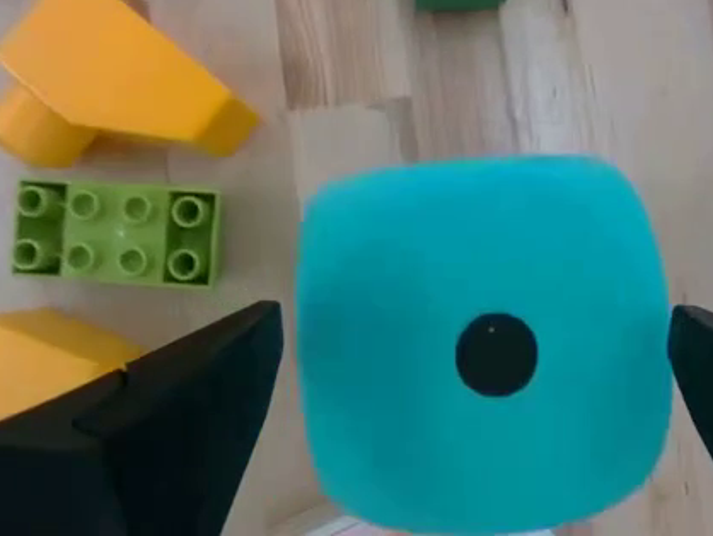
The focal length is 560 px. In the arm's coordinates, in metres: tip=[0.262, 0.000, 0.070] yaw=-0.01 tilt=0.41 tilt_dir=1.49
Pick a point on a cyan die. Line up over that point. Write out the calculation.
Cyan die: pixel (481, 340)
Spot straight below the gripper: (481, 324)
Gap right in the picture ≈ -0.001 m
Gap up in the picture ≈ -0.003 m
Picture right, in the arm's axes = (cos(yaw), sin(yaw)) = (cos(-0.01), sin(-0.01)) = (1.000, -0.010)
Picture up, in the arm's axes = (-sin(yaw), cos(yaw)) = (0.010, 1.000)
Move = gap right × picture right + gap up × picture up = -0.001 × (1.000, -0.010) + (-0.003) × (0.010, 1.000) = (-0.001, -0.003) m
Target = tip + move = (0.262, 0.000) + (-0.001, -0.003) = (0.261, -0.003) m
Length of the move = √((-0.001)² + (-0.003)²) = 0.003 m
Lined up to begin with (within 0.02 m)? 0.003 < 0.02, so yes
